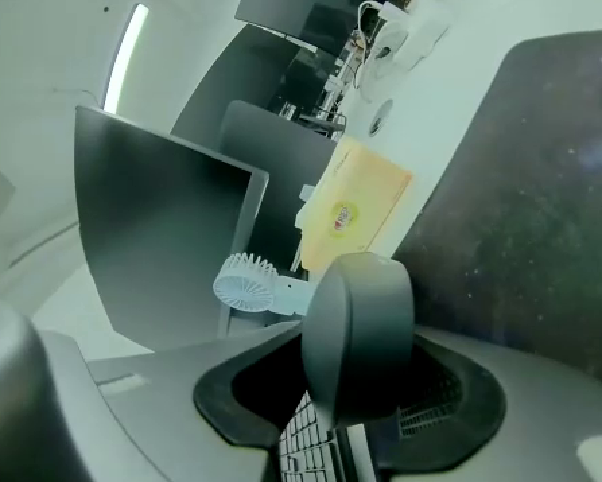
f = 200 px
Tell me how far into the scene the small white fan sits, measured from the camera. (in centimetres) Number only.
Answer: 22
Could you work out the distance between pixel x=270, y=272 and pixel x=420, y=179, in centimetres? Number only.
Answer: 18
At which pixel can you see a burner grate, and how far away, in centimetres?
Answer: not in the image
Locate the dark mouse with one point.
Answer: x=358, y=335
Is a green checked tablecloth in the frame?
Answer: nope
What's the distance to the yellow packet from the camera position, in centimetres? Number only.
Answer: 16
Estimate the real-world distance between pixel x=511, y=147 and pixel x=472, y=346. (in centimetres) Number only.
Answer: 9
